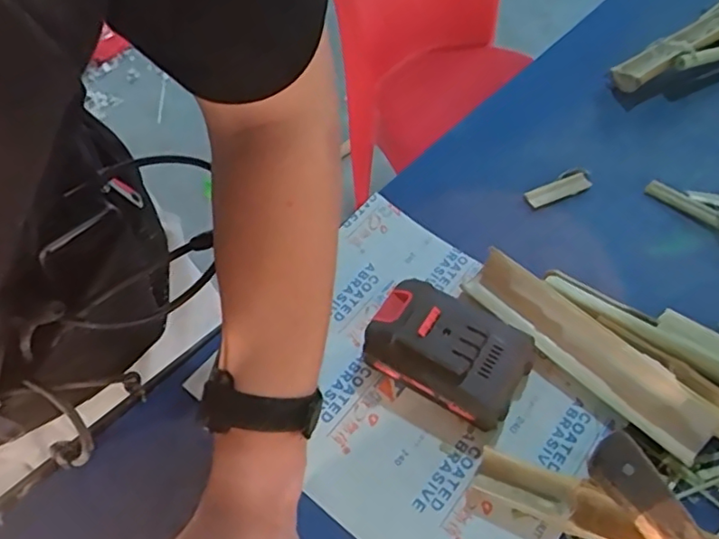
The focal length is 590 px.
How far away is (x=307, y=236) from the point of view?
0.328 m

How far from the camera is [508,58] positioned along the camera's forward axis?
120.7 cm

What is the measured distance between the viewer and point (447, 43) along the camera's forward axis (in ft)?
4.510

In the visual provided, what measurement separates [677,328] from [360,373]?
0.242 meters

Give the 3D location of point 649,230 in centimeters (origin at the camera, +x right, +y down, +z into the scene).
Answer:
(26.8, -3.6, 52.8)

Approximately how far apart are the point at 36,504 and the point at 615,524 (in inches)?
15.48

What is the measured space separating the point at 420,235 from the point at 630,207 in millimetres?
202

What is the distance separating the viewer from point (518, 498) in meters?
0.386

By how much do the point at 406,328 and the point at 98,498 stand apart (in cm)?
24.5

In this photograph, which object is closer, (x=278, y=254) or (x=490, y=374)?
(x=278, y=254)

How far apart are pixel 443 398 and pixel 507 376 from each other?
48 millimetres

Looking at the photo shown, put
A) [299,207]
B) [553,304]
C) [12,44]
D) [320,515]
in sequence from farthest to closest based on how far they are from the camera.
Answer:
1. [553,304]
2. [320,515]
3. [299,207]
4. [12,44]

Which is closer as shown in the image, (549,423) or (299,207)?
(299,207)

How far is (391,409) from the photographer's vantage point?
0.439 m

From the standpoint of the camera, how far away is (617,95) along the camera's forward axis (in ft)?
1.991

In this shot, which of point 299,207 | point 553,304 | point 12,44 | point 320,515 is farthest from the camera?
point 553,304

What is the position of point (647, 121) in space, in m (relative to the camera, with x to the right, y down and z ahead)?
(0.290, -0.149, 0.577)

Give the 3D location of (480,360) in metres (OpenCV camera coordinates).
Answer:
(0.087, 0.065, 0.419)

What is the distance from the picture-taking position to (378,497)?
0.405 meters

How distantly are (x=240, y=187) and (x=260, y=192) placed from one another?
0.015 m

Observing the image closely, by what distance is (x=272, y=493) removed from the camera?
0.364 m

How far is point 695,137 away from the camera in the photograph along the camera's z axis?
1.777ft

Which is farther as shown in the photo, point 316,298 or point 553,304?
point 553,304
